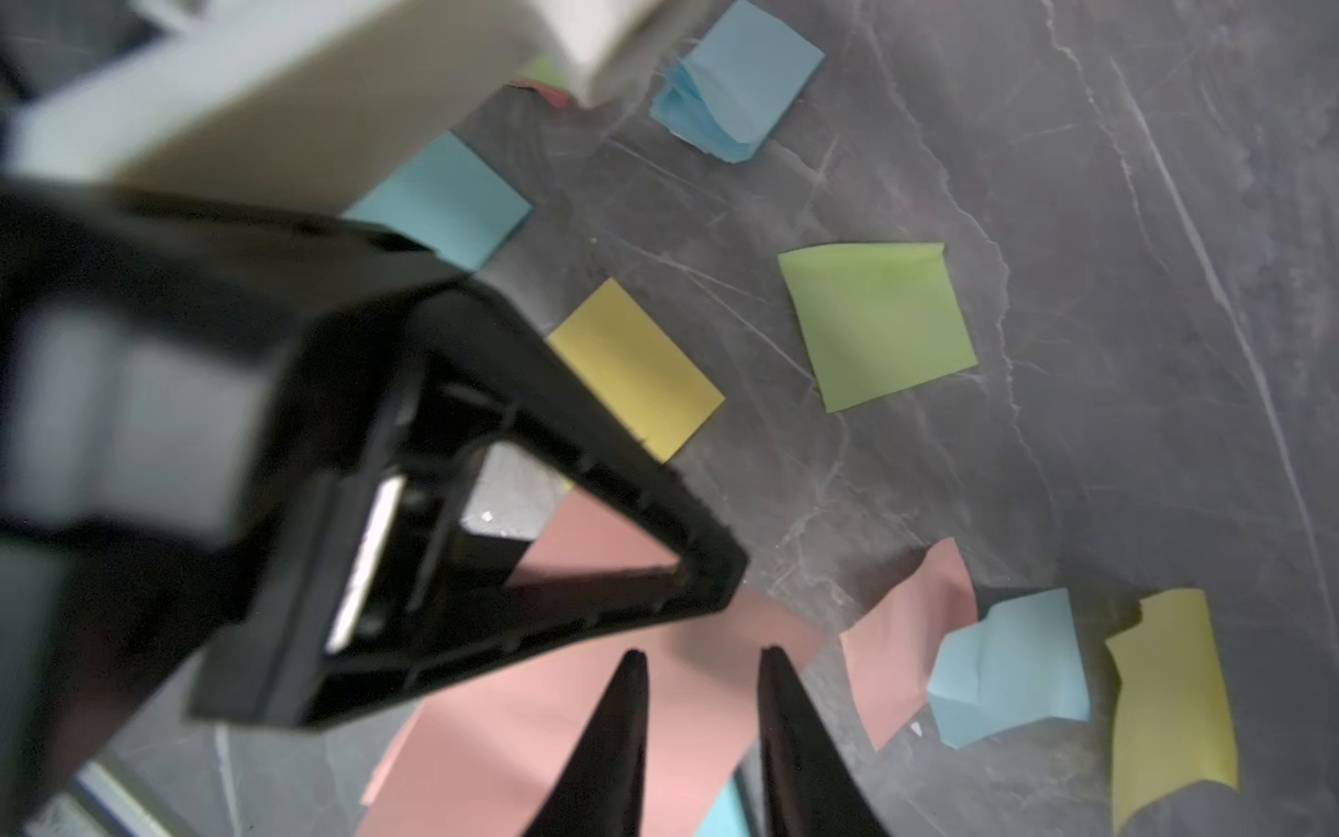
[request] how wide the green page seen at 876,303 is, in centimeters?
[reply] 7.3
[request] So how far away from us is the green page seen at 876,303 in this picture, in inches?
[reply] 8.6
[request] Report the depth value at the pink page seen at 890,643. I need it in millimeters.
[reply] 192
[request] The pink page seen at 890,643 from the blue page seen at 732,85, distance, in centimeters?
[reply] 24.1
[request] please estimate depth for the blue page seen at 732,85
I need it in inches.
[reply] 8.7
